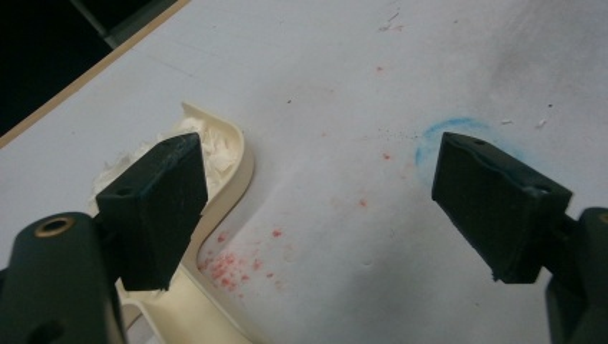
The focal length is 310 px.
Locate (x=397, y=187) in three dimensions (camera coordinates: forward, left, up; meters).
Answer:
(0.151, -0.045, -0.007)

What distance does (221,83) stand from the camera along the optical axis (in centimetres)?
25.8

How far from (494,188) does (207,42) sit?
30.7 centimetres

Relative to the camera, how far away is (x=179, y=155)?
0.089 meters

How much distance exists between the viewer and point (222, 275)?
0.505 feet

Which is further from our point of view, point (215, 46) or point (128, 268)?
point (215, 46)

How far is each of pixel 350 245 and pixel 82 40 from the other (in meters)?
1.715

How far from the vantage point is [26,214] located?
0.799ft

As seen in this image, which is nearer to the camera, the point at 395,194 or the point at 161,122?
the point at 395,194

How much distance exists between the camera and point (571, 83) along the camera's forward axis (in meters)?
0.151

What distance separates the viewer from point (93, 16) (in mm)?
1339

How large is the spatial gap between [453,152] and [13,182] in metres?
0.360

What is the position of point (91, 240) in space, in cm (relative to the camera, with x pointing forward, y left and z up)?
(6.3, 4.3, -1.4)

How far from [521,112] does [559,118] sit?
15 mm

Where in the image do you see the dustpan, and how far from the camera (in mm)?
(228, 178), 169 mm

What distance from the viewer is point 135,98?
29.5 centimetres

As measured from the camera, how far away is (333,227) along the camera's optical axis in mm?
150

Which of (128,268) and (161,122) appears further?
(161,122)
